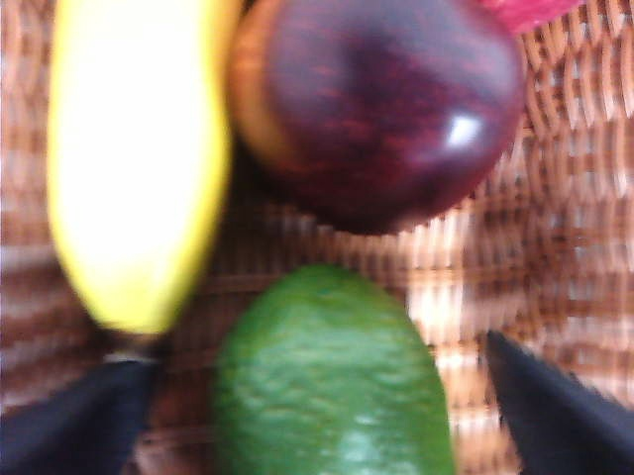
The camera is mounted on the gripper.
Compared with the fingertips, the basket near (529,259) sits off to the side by 66 mm right.
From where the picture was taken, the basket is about 148 mm away.
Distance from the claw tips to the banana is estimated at 70 mm.
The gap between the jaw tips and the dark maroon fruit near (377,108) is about 68 mm.
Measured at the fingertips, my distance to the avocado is 29 mm.
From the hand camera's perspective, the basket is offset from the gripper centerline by 12 mm up.
